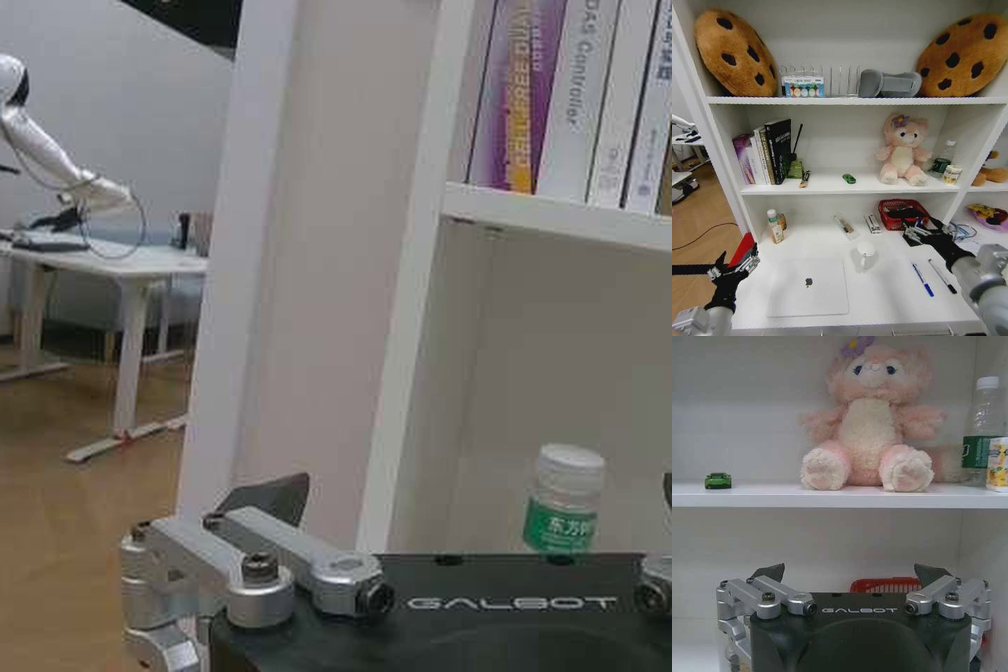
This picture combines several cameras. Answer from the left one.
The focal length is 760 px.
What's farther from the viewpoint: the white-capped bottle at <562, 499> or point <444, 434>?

Point <444, 434>.

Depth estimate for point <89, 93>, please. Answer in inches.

179.9 in.

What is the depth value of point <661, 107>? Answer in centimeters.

40.8 cm.

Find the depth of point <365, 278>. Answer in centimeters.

68.2 cm.

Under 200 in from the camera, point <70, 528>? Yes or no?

Yes.

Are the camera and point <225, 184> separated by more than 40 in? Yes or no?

No.

